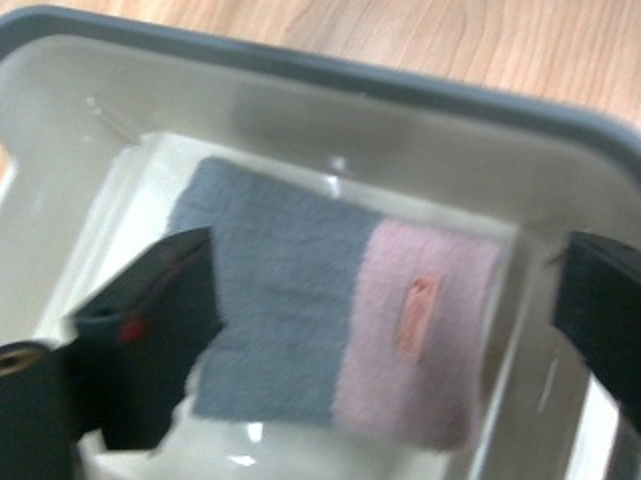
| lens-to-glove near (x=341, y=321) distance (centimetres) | 16.9 |
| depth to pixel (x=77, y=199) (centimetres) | 24.3 |
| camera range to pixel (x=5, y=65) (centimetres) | 19.2 |
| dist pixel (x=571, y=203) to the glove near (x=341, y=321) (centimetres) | 9.5 |
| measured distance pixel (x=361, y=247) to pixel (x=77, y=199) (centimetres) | 16.5 |
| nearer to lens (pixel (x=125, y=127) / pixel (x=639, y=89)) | pixel (x=639, y=89) |
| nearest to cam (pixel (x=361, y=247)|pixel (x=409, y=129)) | pixel (x=409, y=129) |
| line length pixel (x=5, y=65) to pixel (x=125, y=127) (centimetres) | 6.4 |
